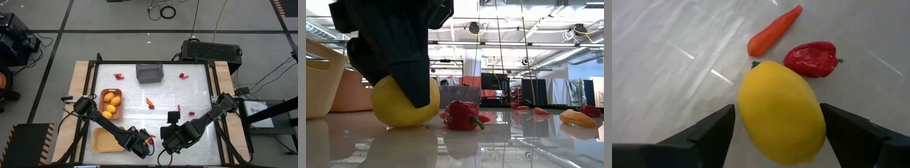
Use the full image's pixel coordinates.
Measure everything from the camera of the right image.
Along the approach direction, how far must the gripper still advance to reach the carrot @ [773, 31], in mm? 25 millimeters
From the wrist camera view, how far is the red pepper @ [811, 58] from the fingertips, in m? 0.045 meters
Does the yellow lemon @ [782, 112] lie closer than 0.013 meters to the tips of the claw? No
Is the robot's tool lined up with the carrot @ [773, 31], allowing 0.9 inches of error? No
